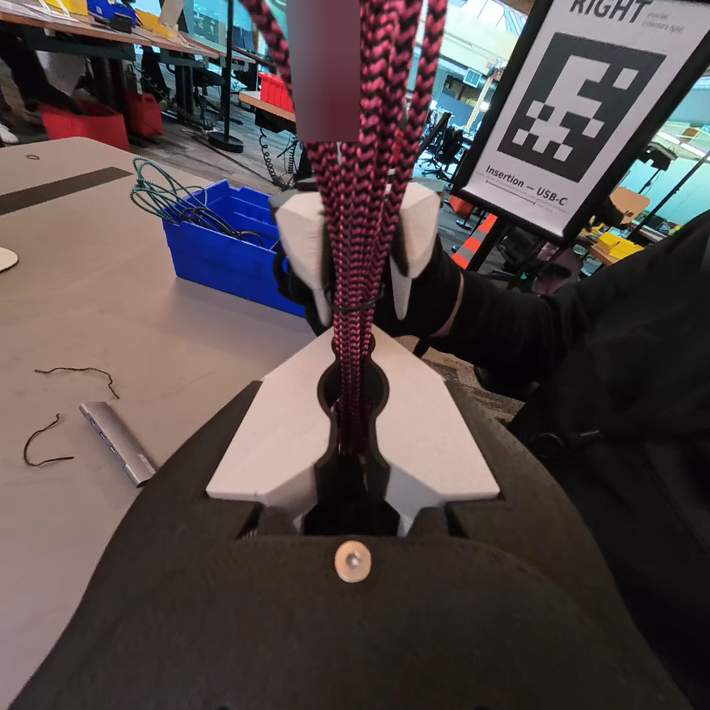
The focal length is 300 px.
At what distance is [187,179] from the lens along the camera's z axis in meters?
0.753

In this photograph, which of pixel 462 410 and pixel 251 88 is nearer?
pixel 462 410

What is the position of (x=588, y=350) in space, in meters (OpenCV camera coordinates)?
(0.250, -0.005, 0.319)

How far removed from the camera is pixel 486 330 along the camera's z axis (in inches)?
13.67

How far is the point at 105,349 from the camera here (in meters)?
0.349

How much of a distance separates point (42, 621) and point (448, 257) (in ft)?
1.371

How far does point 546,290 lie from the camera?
104.20 inches

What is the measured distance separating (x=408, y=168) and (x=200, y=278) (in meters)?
0.486

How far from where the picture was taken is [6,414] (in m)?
0.272

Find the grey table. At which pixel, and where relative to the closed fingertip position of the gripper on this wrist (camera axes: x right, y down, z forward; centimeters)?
[96,307], offset (-33.7, -4.6, 23.6)

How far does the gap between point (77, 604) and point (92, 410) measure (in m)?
0.153

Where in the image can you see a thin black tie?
(355,307)

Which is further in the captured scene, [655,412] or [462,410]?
[655,412]

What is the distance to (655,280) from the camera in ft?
0.963

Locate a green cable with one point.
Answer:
(165,192)

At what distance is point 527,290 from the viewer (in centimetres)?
274.8

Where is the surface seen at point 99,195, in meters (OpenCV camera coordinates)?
(-0.493, -0.308, 0.575)

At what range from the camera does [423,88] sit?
2.37 inches

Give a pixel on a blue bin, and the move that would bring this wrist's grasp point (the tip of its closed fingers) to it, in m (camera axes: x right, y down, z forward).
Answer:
(230, 246), offset (-0.177, -0.139, 0.272)

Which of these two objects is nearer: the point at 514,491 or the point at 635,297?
the point at 514,491

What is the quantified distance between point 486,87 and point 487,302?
6.671m

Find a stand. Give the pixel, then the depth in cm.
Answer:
(576, 115), 45.5 cm

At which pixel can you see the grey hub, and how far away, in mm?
(119,442), 273 mm
